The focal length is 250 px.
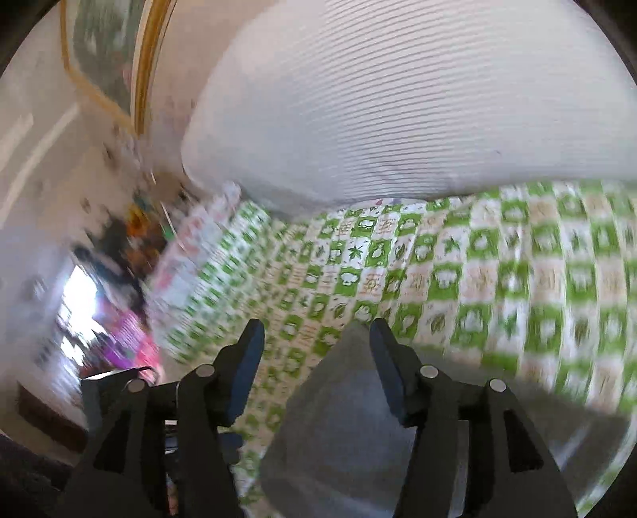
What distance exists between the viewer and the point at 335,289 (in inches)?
14.24

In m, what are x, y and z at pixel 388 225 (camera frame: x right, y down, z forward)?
(0.107, -0.056, 0.354)

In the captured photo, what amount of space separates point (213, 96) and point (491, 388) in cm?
61.6

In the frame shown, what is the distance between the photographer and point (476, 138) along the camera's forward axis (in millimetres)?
240

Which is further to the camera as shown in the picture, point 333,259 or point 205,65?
point 205,65

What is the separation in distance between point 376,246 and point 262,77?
0.345 meters

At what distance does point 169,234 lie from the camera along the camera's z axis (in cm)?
162.6

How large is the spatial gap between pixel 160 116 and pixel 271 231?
98.2cm

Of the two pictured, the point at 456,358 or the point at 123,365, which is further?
the point at 123,365

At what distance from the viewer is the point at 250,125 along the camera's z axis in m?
0.440

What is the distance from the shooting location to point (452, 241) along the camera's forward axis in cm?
25.4

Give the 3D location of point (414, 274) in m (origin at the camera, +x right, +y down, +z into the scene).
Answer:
(0.116, 0.013, 0.277)

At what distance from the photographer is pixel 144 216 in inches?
80.40

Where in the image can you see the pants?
[350,418]

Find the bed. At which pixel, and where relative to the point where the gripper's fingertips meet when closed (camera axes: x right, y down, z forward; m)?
(398,99), offset (0.109, -0.256, 0.135)

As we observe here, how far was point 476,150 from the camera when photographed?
0.831 feet

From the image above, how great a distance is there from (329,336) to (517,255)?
25.6 cm

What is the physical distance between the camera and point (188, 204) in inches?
63.72

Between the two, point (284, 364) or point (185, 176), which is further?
point (185, 176)
